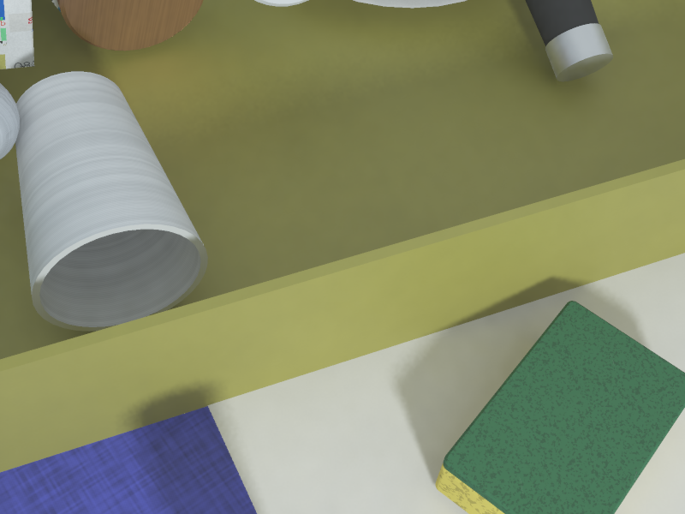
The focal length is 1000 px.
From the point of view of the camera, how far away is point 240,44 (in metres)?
0.53

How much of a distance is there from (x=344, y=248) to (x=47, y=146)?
5.43 inches

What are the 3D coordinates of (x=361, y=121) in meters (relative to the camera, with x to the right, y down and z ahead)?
(0.010, -0.068, 0.499)

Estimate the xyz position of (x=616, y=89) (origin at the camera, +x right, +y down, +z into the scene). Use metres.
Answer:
(0.143, -0.088, 0.521)

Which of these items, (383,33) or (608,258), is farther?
(383,33)

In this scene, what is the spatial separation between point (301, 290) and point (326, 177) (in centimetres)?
12.5

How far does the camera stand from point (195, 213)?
46.2cm

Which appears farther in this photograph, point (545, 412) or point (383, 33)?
point (383, 33)

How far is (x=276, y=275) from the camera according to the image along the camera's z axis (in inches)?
17.54

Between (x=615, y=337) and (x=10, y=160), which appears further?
(x=10, y=160)

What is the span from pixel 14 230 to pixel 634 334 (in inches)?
11.10

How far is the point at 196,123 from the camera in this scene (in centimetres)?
49.2

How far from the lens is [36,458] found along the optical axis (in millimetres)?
393

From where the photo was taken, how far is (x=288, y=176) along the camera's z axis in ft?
1.57

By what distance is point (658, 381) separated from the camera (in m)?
0.40

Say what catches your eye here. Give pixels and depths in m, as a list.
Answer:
- cup (93,197): 0.379 m

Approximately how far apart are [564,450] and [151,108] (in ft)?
0.86

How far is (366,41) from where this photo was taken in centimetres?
53.1
